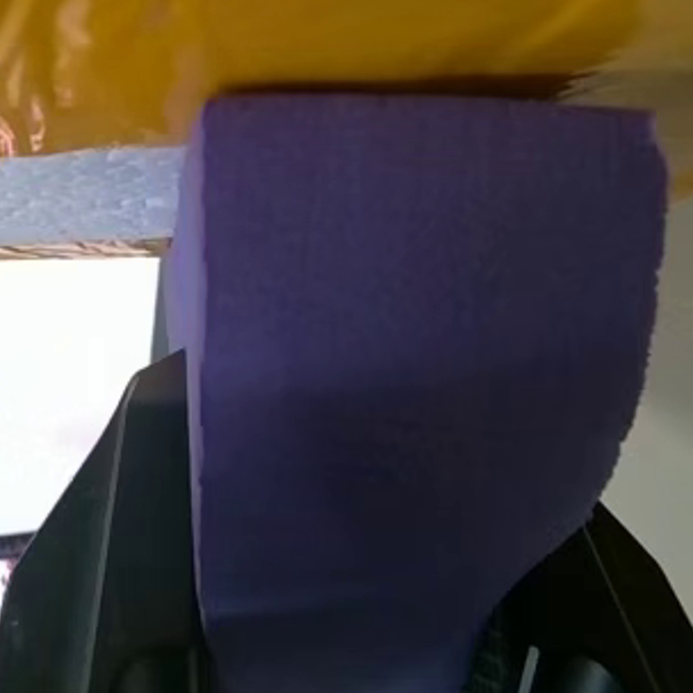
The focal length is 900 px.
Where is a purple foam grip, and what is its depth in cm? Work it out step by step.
Position in the image: (413, 393)
Edge pixels: (190, 416), (632, 416)
Apparent size = 632 - 190 = 442 px
True size ~ 2.9 cm
Distance from the camera = focal length * true size / apparent size = 900 * 2.9 / 442 = 5.9 cm
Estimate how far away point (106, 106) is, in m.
0.061
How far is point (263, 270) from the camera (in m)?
0.055
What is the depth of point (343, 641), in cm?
6.5
